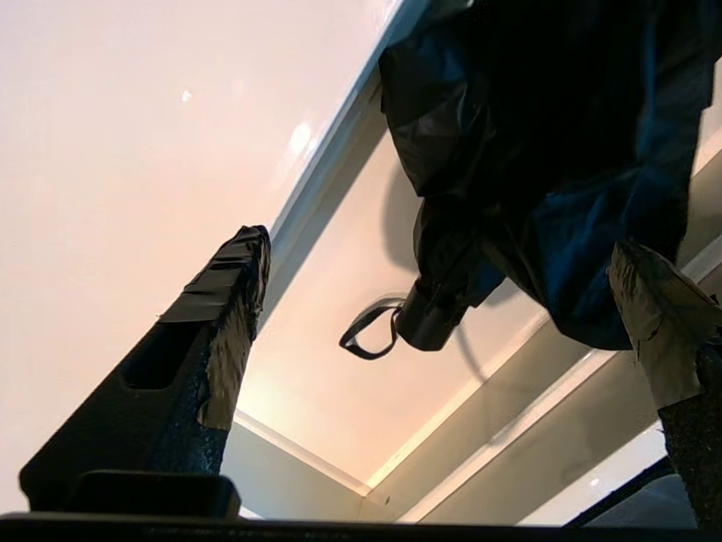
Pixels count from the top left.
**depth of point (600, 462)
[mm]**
218 millimetres

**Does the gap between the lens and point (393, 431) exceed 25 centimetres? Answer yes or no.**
yes

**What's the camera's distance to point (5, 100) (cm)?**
22.8 centimetres

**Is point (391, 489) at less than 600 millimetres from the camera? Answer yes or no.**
yes

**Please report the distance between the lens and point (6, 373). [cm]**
30.2 centimetres

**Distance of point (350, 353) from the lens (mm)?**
391 millimetres

